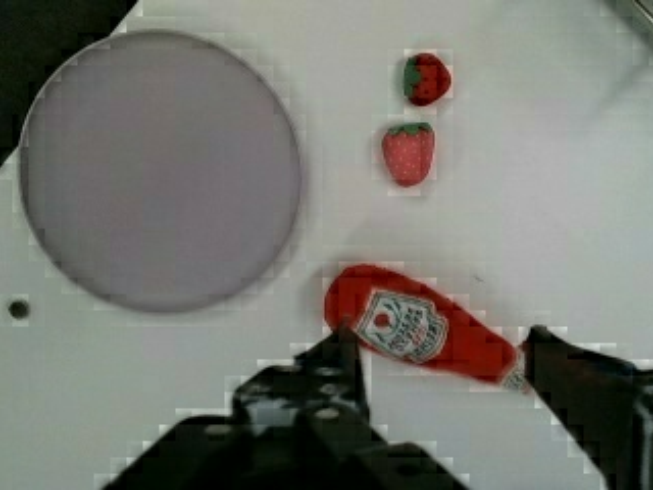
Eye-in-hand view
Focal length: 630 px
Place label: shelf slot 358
> How far apart, point to point, are pixel (615, 423) and the ketchup located at (423, 331)? In metres, please. A rough figure will do.
0.40 m
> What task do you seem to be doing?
Gripping a toy bottle
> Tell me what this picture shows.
A top-down view of a white surface with a round greyish-purple disc, two strawberry-like items and a red bottle-shaped object between dark gripper fingers.
> The ketchup located at (423, 331) is how far from the camera? In metres, please. A rough figure will do.
0.53 m
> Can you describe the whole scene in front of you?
Your dark gripper fingers reach in from the bottom of the view, on either side of a red bottle-shaped object with a pale label. Two strawberry-like items lie above it on a white surface, and a flat, round, greyish-purple disc sits to the left. A dark area shows in the top left corner.
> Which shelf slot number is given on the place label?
The label gives shelf slot 358.
> Quick one: depth of pixel (615, 423)? In metres, please. A rough figure will do.
0.13 m
